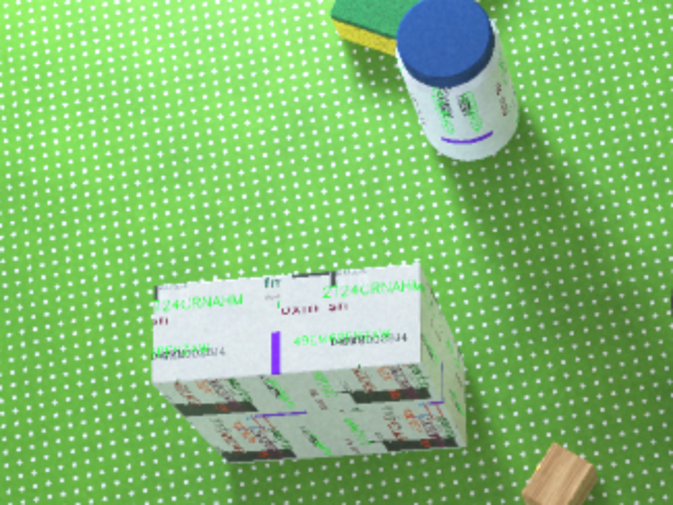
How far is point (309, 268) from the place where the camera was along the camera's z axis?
1.402 meters

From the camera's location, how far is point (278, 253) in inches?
55.54

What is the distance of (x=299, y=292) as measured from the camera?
119.4 cm

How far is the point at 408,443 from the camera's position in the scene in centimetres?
132.0

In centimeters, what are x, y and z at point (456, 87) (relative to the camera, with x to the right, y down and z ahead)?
(7.9, -10.9, 130.1)

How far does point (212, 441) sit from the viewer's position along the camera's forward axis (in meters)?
1.309

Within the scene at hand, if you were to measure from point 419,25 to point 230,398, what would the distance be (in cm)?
28.2

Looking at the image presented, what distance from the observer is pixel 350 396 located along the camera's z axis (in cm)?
122.0

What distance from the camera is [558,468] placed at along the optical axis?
50.13 inches

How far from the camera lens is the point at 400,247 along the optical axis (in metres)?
1.393

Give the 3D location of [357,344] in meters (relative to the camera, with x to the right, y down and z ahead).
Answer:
(0.012, 0.055, 1.174)

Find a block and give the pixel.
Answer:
[560,485]

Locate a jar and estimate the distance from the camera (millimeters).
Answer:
(456,77), 1287 millimeters
